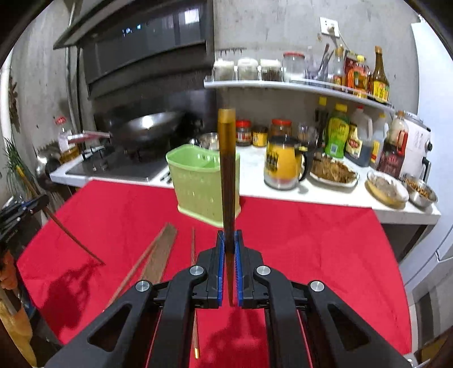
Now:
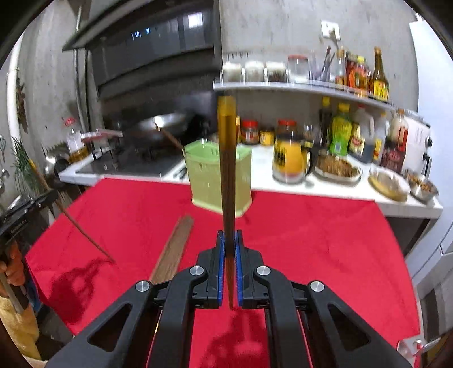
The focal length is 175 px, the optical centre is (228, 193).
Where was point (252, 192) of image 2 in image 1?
[241, 198]
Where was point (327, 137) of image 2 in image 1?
[322, 138]
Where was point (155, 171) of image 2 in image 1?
[142, 174]
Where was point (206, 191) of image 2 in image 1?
[191, 199]
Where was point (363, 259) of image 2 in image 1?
[357, 275]
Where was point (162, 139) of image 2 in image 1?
[151, 140]
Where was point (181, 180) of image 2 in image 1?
[168, 184]
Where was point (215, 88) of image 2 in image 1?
[206, 85]
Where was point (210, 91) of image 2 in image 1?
[201, 89]
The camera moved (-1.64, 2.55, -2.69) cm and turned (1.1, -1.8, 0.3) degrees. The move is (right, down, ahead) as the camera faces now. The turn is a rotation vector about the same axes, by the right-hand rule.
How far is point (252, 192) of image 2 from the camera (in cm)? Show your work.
In image 1: (241, 198)
Lens distortion: small
Without the rotation = (241, 198) rotated by (-1.1, 1.8, -0.3) degrees = (247, 201)
Parallax in y = 201 − 192 = 9 px, too small to triangulate
Depth by eye ≈ 46.2 cm
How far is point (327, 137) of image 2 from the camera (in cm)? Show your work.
In image 1: (322, 138)
Lens distortion: too large to triangulate
Depth by eye ≈ 67.5 cm
